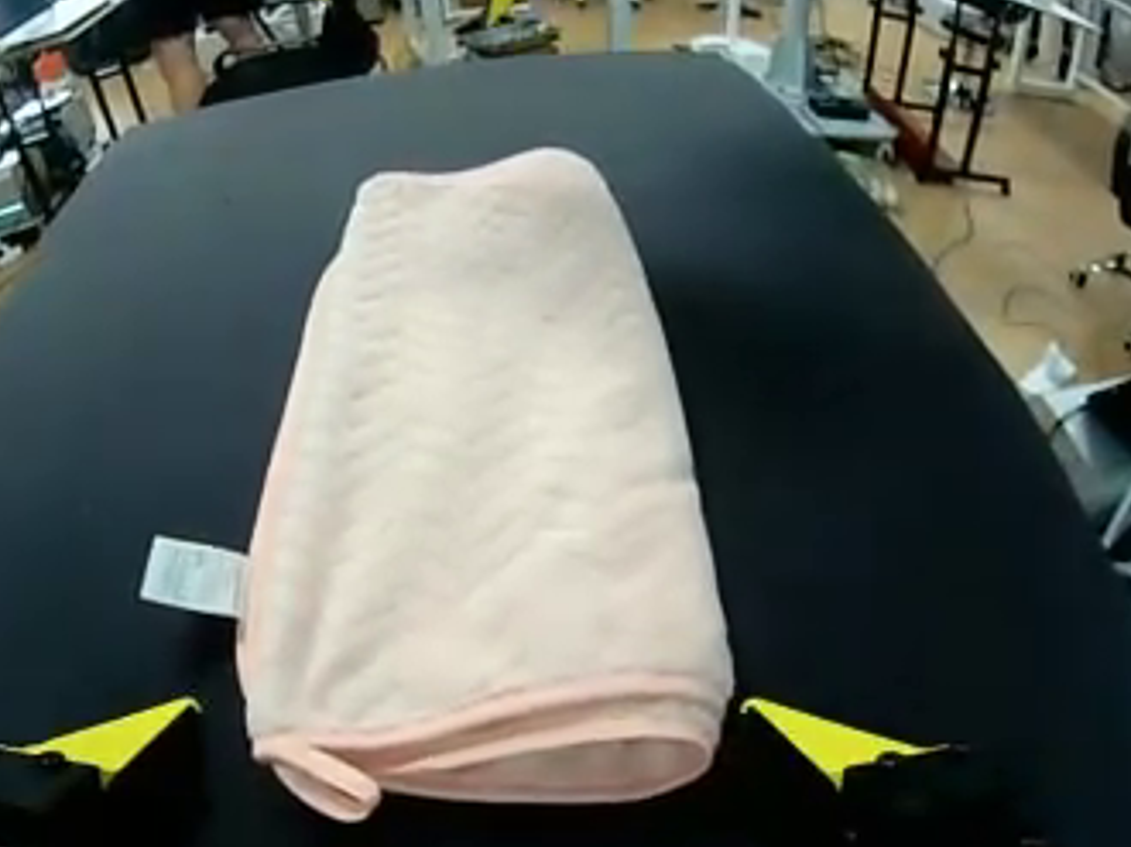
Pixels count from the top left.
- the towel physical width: 16.4 cm
